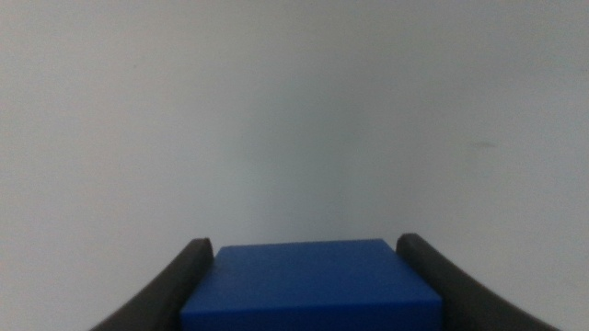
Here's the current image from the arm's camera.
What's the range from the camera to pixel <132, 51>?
approximately 6.1 inches
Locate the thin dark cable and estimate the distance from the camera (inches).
not in view
